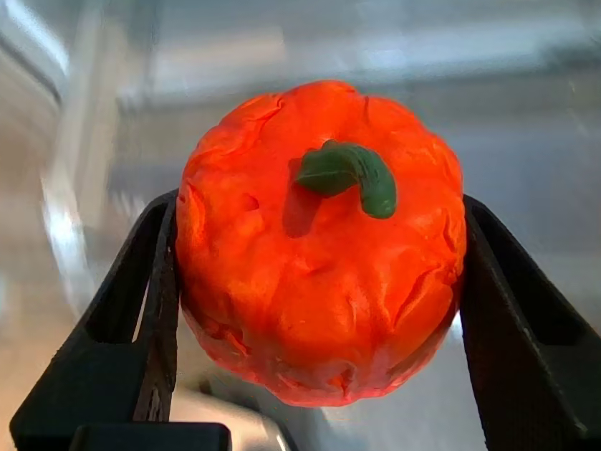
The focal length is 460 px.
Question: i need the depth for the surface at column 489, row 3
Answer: 0.408 m.

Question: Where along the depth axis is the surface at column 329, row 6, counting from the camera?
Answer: It's 0.421 m away.

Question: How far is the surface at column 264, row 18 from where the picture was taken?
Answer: Looks like 0.424 m.

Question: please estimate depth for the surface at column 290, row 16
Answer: 0.423 m or so.

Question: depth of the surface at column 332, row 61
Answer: About 0.429 m from the camera.

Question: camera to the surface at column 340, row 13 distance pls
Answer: Around 0.421 m.

